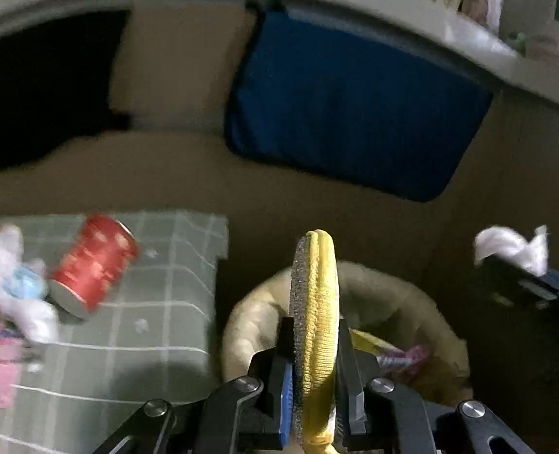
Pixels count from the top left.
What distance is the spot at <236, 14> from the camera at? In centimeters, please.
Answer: 26.9 centimeters.
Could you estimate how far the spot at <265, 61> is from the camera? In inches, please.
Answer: 11.7 inches.
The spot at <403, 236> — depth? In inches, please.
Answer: 19.6 inches.
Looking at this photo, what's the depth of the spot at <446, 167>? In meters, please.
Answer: 0.422 meters.
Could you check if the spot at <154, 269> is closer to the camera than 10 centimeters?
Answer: No.
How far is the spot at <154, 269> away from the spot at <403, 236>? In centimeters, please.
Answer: 40.7 centimeters.
